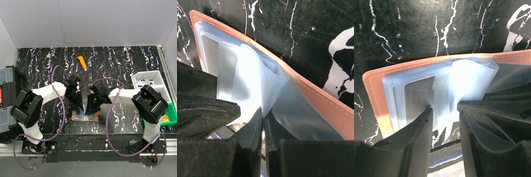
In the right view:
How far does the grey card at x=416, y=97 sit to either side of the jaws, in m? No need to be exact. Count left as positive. 0.02
